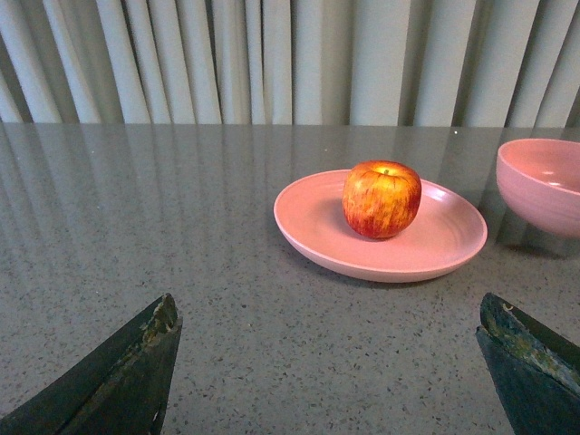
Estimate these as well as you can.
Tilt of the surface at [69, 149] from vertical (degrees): 90
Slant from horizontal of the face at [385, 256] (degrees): 2
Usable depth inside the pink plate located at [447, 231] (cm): 2.4
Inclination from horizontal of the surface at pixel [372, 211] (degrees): 84
